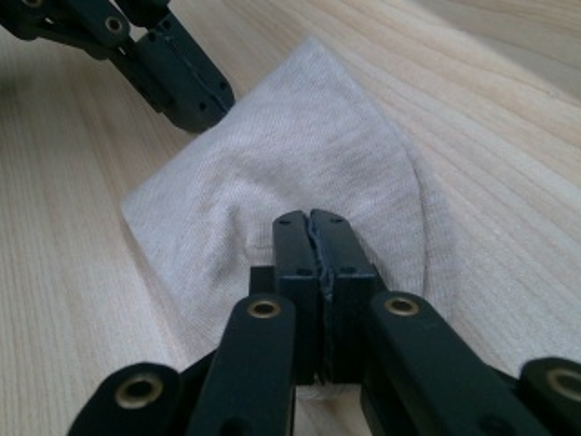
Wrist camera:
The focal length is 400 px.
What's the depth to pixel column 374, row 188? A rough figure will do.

102 millimetres

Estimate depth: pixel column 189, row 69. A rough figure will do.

140 millimetres

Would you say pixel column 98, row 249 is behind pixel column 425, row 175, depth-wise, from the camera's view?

yes

